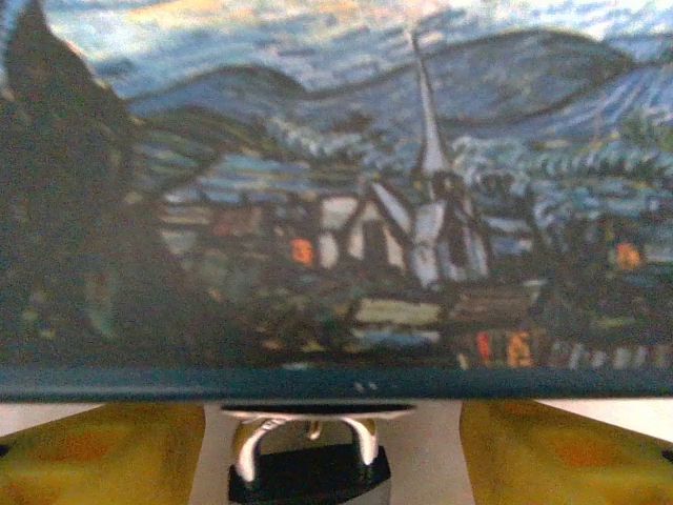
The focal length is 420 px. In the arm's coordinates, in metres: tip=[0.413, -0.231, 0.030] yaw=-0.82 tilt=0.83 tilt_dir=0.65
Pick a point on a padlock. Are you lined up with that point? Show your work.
Padlock: at (307, 469)
Spot straight below the gripper: (333, 407)
Offset right in the picture ≈ -0.006 m
Offset up in the picture ≈ -0.012 m
Picture right, in the arm's axes = (cos(yaw), sin(yaw)) = (cos(-0.82), sin(-0.82)) = (0.682, -0.731)
Picture up, in the arm's axes = (-sin(yaw), cos(yaw)) = (0.731, 0.682)
Move = offset right × picture right + offset up × picture up = -0.006 × (0.682, -0.731) + (-0.012) × (0.731, 0.682) = (-0.013, -0.004) m
Goal = tip + move = (0.413, -0.231) + (-0.013, -0.004) = (0.400, -0.235) m
Length of the move = √((-0.013)² + (-0.004)²) = 0.014 m
Lined up (within 0.02 m)? 0.014 < 0.02, so yes
